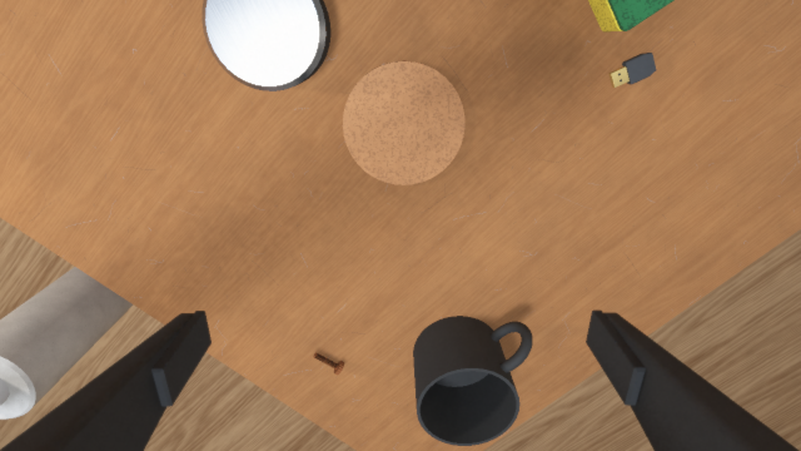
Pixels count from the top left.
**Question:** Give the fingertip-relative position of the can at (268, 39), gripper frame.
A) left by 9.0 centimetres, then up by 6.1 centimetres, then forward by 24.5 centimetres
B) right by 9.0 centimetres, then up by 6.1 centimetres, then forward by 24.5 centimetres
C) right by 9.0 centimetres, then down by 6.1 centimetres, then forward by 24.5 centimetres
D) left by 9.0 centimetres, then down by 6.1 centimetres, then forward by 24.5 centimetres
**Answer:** A

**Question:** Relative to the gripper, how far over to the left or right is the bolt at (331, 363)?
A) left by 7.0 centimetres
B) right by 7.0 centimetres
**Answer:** A

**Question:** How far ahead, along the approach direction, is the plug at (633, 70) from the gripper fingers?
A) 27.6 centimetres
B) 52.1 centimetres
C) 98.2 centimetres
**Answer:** A

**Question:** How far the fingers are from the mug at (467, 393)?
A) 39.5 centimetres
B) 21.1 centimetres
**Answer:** A

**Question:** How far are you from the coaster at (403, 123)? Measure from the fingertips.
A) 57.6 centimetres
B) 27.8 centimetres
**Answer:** B

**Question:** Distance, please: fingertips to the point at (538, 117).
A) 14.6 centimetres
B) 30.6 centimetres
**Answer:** B

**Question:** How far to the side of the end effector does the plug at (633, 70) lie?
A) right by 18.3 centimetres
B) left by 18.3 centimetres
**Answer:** A

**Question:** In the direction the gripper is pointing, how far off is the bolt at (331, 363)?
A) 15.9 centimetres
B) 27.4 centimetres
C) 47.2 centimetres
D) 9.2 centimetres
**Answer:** B

